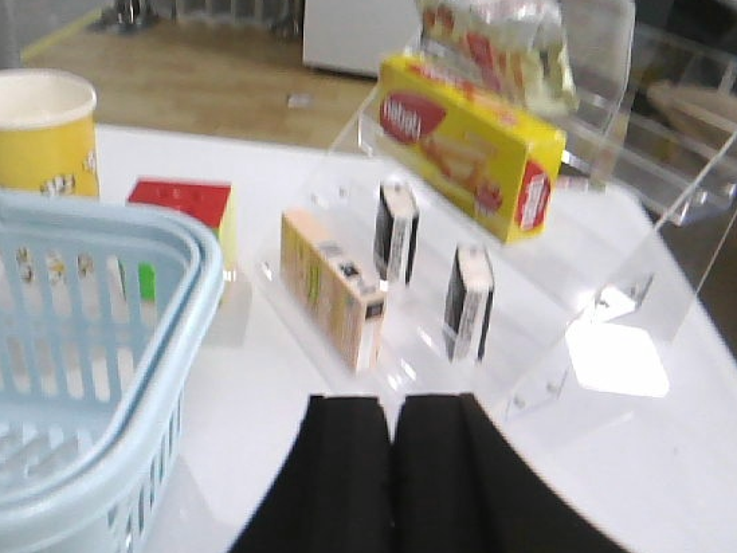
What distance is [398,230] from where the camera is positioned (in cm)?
52.2

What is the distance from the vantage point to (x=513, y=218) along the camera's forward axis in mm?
482

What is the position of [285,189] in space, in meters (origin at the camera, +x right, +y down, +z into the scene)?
(-0.103, -0.108, 0.820)

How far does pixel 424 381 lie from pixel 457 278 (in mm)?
142

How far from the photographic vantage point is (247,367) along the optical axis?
572 mm

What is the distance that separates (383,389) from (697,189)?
0.945ft

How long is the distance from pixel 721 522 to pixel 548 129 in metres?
0.318

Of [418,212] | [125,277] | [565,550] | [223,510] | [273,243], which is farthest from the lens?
[273,243]

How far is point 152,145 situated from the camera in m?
0.886

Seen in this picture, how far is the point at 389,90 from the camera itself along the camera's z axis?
0.567m

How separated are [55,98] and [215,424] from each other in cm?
31.6

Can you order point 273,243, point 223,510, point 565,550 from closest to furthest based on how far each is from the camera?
point 565,550, point 223,510, point 273,243

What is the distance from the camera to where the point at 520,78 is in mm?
491

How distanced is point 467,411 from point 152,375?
23.5 centimetres

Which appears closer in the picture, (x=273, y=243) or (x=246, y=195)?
(x=273, y=243)

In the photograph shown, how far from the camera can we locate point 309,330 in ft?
2.014

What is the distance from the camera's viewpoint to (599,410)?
1.885 feet

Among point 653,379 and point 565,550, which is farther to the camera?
point 653,379

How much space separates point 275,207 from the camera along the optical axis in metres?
0.785

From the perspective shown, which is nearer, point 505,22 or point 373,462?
point 373,462

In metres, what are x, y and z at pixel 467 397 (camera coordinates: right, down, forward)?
(0.017, 0.021, 0.112)

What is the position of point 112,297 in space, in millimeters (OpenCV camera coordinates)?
(-167, 14, 438)

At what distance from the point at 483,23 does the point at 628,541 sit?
39.5 cm
